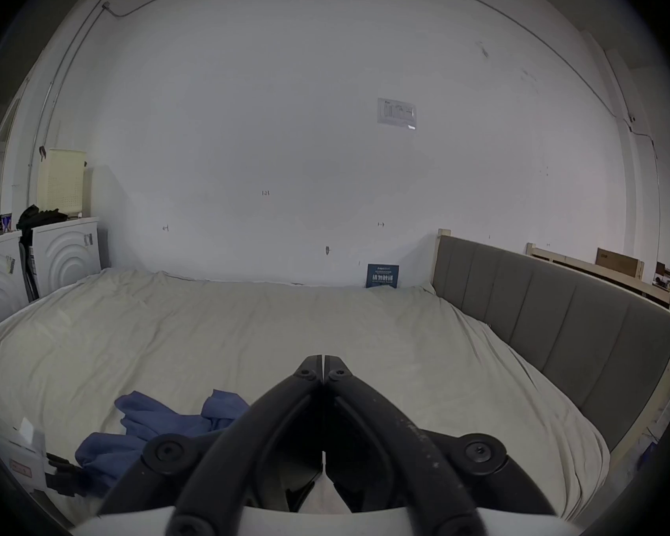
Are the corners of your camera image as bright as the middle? No, the corners are darkened, while the middle of the image is brighter.
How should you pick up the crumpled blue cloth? Pinch a raised fold of it between your jaws and lift slowly, taking care not to grab the sheet underneath.
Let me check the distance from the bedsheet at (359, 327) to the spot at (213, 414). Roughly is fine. I'd say 51 centimetres.
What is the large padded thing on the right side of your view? It's a grey upholstered headboard with vertical seams.
